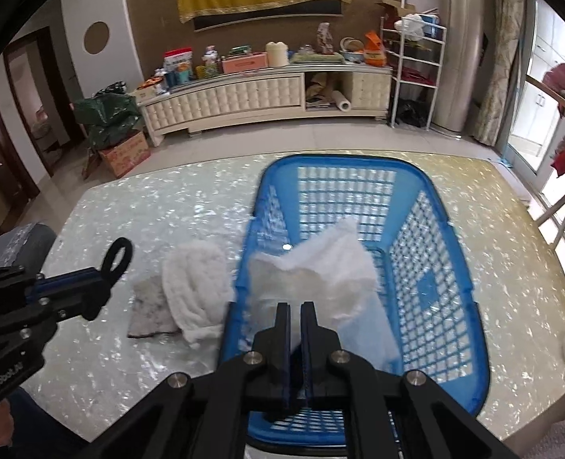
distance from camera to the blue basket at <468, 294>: 13.1cm.
